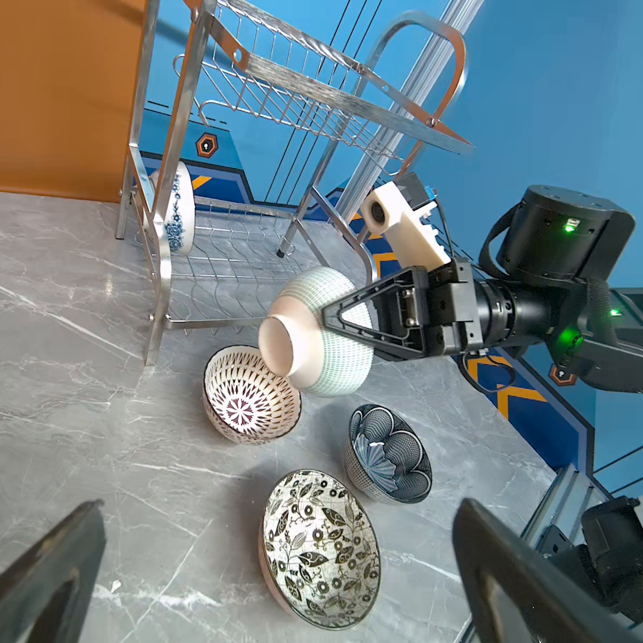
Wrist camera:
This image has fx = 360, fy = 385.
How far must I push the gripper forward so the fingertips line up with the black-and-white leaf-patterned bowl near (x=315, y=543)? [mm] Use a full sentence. Counting only the direction the gripper points, the black-and-white leaf-patterned bowl near (x=315, y=543) is ahead of the jaw tips by 158 mm.
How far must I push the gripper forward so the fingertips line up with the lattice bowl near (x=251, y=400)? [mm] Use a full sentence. Counting only the direction the gripper points, the lattice bowl near (x=251, y=400) is ahead of the jaw tips by 280 mm.
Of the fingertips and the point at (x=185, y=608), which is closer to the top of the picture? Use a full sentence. The fingertips are nearer the top of the picture than the point at (x=185, y=608).
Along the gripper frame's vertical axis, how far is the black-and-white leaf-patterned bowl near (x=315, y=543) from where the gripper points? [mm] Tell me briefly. Move 257 mm down.
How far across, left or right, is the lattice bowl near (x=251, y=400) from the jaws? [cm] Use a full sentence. To be in line with the lattice bowl near (x=251, y=400), the fingertips should slide 3.6 cm to the left.
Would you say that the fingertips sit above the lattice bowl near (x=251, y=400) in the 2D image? No.
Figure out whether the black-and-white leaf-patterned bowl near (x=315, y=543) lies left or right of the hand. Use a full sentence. With respect to the fingers, the black-and-white leaf-patterned bowl near (x=315, y=543) is located on the right.
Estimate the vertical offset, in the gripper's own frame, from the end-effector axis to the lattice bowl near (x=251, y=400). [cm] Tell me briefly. Go 19.1 cm down.
